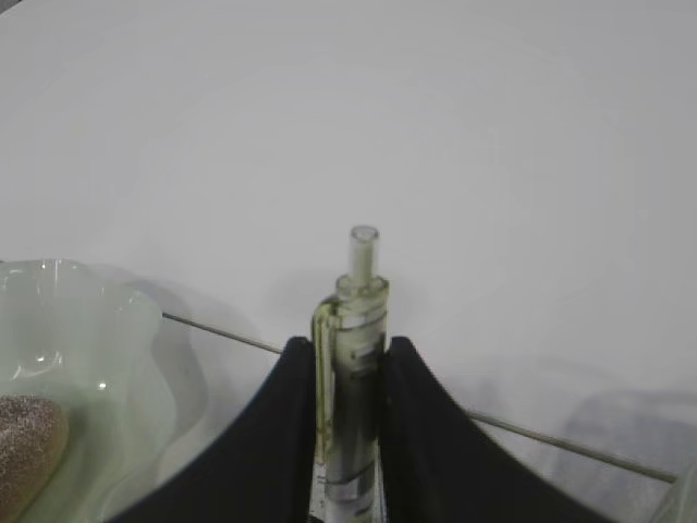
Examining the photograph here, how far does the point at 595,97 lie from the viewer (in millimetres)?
480

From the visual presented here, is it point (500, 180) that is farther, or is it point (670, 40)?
point (670, 40)

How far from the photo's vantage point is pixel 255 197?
43.0 centimetres

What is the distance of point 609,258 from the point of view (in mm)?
362

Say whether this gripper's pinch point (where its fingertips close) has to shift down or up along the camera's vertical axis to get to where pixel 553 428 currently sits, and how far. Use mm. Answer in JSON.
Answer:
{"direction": "down", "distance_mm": 76}

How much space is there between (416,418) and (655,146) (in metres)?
0.432

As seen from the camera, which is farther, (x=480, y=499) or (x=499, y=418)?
(x=499, y=418)

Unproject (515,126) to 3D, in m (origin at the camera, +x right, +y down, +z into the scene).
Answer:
(0.142, -0.098, 0.463)

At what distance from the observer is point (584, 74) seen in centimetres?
50.4

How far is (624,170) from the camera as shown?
0.417 metres

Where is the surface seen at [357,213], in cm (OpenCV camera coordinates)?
(0.5, -2.1, 41.0)

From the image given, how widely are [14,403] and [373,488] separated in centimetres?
23.3

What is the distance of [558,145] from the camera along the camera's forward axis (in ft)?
1.451

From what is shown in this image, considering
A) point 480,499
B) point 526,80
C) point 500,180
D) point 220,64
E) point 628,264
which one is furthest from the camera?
point 220,64

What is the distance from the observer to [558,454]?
281mm

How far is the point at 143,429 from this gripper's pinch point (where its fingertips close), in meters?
0.210

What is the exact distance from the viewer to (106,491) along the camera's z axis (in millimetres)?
280

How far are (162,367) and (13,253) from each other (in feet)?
0.568

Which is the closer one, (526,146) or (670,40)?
(526,146)

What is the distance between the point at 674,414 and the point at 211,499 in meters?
0.303

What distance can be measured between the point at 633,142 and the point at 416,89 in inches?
7.61

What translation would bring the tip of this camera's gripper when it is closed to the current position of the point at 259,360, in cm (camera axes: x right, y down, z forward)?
(-5.5, 4.9, 21.1)

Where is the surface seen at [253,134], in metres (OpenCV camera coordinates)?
(-0.088, -0.096, 0.486)

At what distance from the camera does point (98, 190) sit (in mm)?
451

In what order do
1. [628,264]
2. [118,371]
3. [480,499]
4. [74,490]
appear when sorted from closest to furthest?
[480,499] < [74,490] < [118,371] < [628,264]

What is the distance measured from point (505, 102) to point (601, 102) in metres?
0.082

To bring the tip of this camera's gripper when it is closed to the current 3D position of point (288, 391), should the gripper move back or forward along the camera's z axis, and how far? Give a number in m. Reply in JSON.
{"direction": "back", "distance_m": 0.030}
